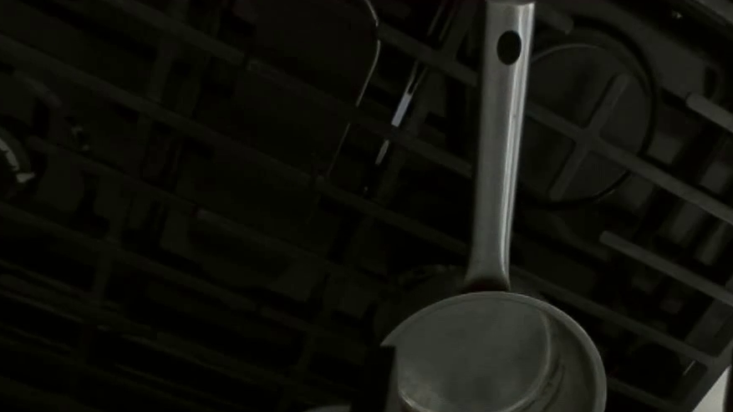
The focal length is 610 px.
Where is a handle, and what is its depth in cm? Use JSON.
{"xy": [487, 267], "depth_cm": 34.6}
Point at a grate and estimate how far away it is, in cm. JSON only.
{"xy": [171, 279], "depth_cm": 43.5}
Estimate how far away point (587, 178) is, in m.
0.419
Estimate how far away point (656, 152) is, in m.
0.424
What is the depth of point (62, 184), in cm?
42.1
